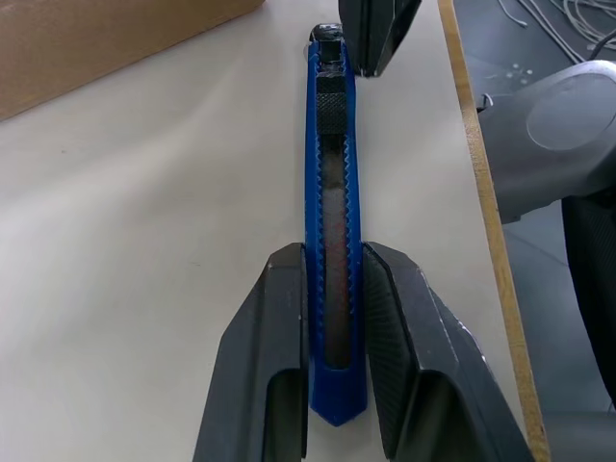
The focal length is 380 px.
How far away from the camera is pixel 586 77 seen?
274mm

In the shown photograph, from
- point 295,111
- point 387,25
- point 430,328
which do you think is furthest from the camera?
point 295,111

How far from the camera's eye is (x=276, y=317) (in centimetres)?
6.8

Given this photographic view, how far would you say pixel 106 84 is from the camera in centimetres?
15.4

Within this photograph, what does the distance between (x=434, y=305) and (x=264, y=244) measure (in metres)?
0.063

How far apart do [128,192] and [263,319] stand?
9.2 centimetres

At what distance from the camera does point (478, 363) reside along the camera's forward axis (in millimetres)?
61

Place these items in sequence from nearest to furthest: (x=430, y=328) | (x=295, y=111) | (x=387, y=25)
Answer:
1. (x=430, y=328)
2. (x=387, y=25)
3. (x=295, y=111)

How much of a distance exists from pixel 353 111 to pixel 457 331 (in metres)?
0.073

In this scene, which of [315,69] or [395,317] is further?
[315,69]

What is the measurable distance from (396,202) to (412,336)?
64mm

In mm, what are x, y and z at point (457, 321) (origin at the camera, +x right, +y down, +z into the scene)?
(27, 16, 67)

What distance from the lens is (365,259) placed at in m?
0.090

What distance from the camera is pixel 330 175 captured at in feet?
0.347

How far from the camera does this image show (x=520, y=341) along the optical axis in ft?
0.332

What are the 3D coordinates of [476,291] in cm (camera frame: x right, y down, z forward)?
(4.8, 1.7, 10.8)

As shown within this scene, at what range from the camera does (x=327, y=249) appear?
3.87 inches

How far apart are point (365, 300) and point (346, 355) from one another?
14 millimetres

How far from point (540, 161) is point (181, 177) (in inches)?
10.84

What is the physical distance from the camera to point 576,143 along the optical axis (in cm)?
27.0

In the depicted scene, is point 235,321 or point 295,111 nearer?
point 235,321

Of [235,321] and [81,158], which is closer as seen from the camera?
[235,321]

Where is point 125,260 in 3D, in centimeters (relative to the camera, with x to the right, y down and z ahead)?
(-6.0, 0.9, 12.4)
